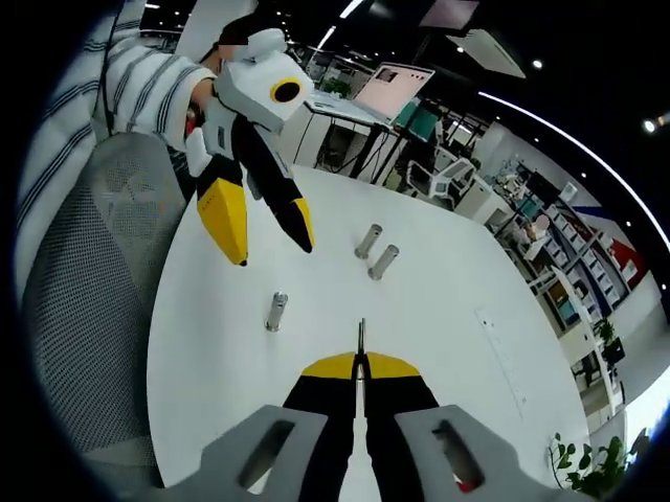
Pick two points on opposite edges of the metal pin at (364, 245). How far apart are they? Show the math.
True span ≈ 6.9 cm
Opposite edges: (358, 258), (377, 224)
Apparent span = √((377 - 358)² + (258 - 224)²) = 39 px
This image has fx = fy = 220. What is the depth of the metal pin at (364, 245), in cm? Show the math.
Distance from the camera = focal length × true span / apparent span = 220 × 6.9 / 39 = 38.9 cm
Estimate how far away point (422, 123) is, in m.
1.553
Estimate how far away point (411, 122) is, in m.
1.583
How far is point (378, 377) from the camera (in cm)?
8.4
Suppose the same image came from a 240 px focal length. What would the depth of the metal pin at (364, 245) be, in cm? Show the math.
Distance from the camera = focal length × true span / apparent span = 240 × 6.9 / 39 = 42.5 cm
